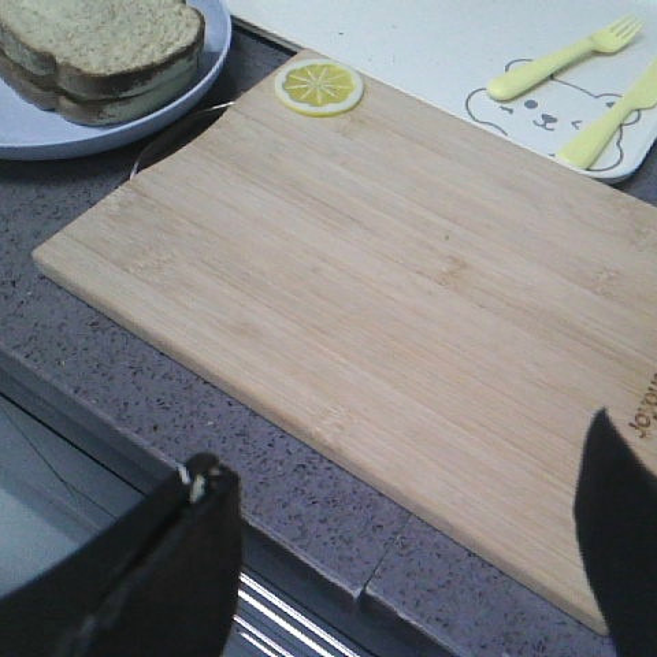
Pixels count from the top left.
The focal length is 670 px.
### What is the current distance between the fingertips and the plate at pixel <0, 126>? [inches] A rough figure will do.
Distance is 17 in.

